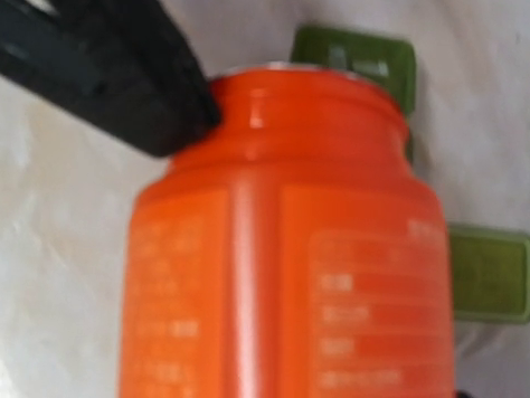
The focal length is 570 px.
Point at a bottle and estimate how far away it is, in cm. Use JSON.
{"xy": [289, 258], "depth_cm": 6.5}
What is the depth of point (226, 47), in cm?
20.4
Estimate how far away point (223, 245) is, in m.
0.067
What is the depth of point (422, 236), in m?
0.073
